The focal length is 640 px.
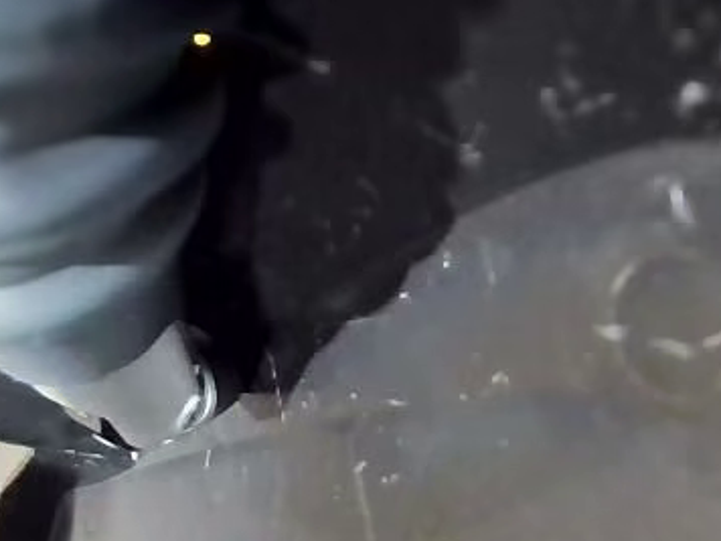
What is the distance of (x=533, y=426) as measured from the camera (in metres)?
0.082

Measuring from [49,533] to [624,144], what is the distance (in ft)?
0.526

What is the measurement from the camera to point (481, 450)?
85 millimetres

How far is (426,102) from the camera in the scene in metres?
0.081

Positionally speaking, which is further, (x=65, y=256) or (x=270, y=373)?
(x=270, y=373)

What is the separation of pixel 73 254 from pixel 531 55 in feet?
0.177

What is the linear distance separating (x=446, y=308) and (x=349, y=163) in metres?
0.024

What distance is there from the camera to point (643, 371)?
7.4cm

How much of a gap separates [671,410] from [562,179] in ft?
0.093

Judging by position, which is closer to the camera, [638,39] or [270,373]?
[638,39]

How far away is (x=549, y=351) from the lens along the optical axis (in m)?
0.080

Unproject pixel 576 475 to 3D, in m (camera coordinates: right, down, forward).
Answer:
(0.025, 0.024, 0.077)

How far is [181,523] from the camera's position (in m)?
0.127

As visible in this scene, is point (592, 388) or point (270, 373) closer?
point (592, 388)

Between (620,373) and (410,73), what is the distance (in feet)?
0.140

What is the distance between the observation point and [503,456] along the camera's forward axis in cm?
8.3

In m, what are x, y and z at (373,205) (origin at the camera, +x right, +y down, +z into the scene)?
(0.002, -0.009, 0.090)

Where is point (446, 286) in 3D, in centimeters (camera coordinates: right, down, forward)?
(1.1, 0.2, 8.8)

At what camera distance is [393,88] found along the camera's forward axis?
0.081 m

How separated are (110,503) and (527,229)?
119 millimetres

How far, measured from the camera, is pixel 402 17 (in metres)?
0.076
